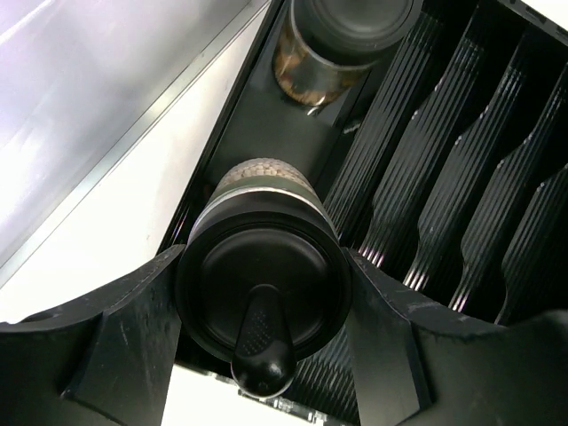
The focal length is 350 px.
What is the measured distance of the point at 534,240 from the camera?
298 millimetres

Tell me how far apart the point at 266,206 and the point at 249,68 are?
164 millimetres

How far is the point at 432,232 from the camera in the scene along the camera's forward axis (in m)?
0.286

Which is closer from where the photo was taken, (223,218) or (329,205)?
(223,218)

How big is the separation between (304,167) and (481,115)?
0.149 meters

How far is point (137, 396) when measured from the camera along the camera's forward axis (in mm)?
90

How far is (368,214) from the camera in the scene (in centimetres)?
27.8

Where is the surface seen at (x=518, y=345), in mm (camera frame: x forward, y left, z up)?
(40, -28, -15)

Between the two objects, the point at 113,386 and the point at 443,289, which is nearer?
the point at 113,386

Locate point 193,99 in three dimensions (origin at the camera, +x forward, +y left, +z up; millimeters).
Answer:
(268, 64, 90)

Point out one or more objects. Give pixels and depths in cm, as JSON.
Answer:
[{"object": "tray", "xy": [461, 204], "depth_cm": 28.7}, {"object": "pale jar", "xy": [262, 182], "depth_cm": 14.4}]

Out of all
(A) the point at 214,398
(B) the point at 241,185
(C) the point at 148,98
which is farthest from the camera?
(A) the point at 214,398

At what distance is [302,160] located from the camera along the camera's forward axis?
27.5 cm

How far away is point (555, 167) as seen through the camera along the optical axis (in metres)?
0.295

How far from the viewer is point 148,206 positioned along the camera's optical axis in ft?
0.878

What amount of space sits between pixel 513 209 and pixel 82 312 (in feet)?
1.072

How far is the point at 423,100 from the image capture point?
0.278 meters
